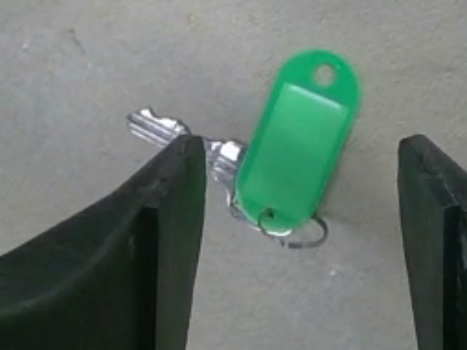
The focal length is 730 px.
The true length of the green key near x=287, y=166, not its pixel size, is five centimetres.
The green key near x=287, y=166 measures two centimetres across.
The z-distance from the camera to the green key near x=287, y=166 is nineteen centimetres.
